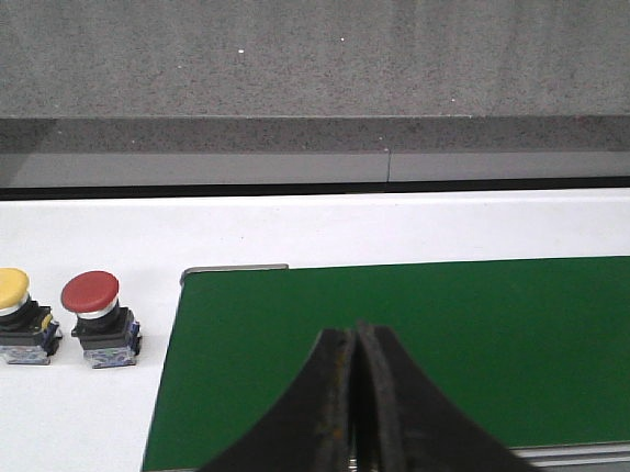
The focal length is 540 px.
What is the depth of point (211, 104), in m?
0.539
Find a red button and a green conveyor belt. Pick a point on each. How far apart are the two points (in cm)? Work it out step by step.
Red button: at (91, 291), depth ≈ 38.2 cm
Green conveyor belt: at (574, 350), depth ≈ 35.5 cm
Gap in the image plane ≈ 33.1 cm
Depth gap = 38.2 - 35.5 = 2.7 cm
Distance = sqrt(gap in the image plane^2 + depth gap^2) = sqrt(33.1^2 + 2.7^2) = 33.2 cm
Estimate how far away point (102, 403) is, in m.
0.400
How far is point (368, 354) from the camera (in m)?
0.099
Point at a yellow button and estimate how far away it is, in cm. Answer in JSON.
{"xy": [13, 279], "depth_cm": 38.8}
